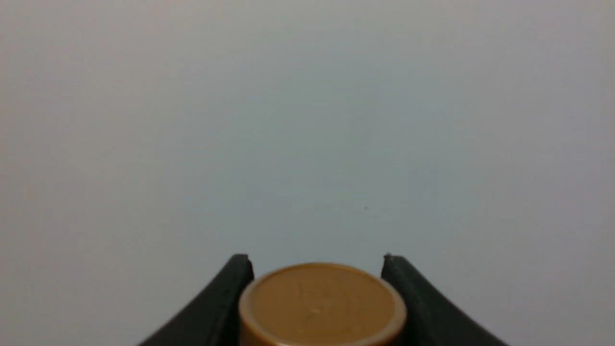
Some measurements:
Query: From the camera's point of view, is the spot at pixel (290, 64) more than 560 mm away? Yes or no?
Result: no
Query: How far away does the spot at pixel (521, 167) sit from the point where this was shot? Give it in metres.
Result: 0.365 m
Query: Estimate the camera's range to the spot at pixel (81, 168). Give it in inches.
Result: 15.1 in
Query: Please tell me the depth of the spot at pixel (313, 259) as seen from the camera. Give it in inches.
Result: 15.3 in
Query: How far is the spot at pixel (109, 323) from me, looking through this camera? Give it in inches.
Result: 16.2 in
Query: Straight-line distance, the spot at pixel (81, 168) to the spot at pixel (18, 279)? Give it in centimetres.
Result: 12.8 cm
